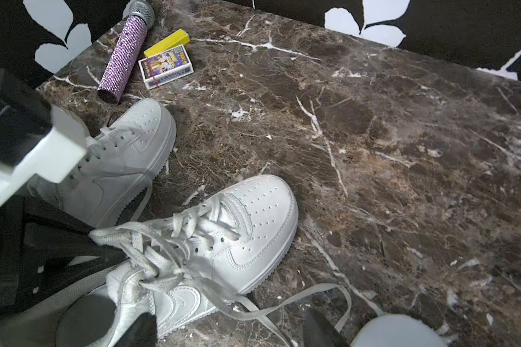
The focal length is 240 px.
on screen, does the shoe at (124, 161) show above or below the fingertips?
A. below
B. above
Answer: B
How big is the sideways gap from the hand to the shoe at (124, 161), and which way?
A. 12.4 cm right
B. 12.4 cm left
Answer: B
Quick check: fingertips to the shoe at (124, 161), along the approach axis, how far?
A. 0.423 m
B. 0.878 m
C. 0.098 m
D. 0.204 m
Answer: D
